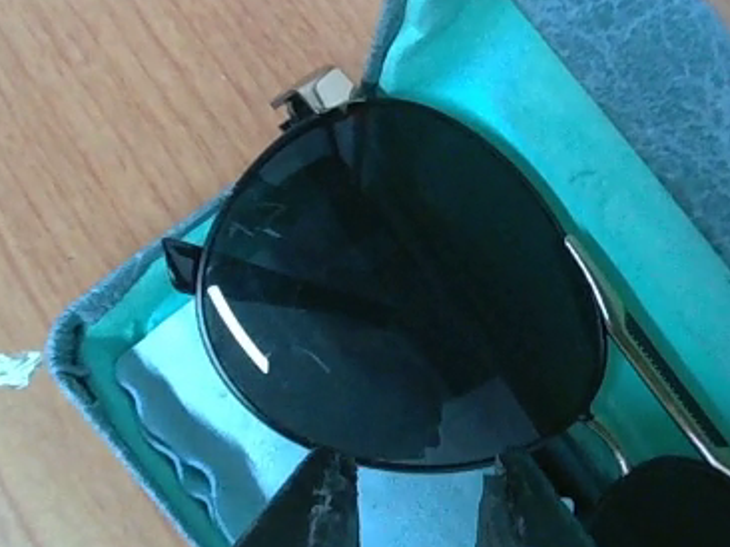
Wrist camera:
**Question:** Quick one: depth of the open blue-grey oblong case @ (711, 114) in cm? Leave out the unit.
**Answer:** 7.1

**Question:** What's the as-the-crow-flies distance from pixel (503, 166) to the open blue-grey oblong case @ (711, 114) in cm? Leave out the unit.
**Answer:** 5.1

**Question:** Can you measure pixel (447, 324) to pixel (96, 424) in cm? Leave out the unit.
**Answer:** 5.6

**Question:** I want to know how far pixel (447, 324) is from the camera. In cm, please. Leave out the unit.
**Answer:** 11.8

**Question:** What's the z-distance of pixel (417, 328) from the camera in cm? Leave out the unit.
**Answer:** 11.7

